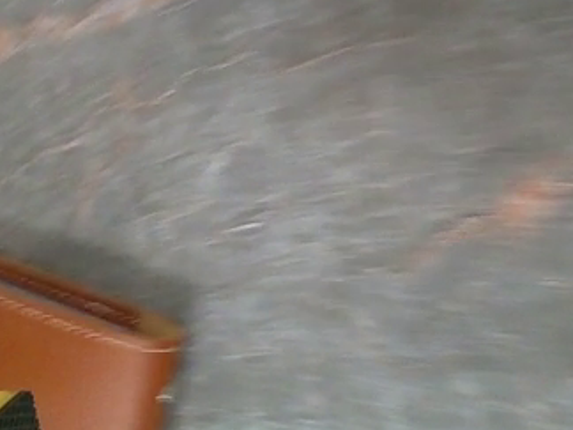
Query: distance the spot at (87, 379) and the spot at (275, 61)
Give it in centimetres. Leave out the unit.
Result: 9.7
Query: Give me the depth of the spot at (450, 107). Give it in centimetres. Leave out the unit.
Result: 17.1
Query: Can you tell how far the spot at (404, 108) is from the camera, in centimetres? Leave out the unit.
Result: 17.5
Query: Give me the range from the camera to the spot at (0, 138). Give it in centimetres. Leave out the unit.
Result: 21.3
Query: does the camera sit more than 40 cm from the spot at (87, 379)
Result: No.
Query: Could you estimate how far the spot at (531, 404) is from the camera, in centimetres? Leave out the unit.
Result: 16.8
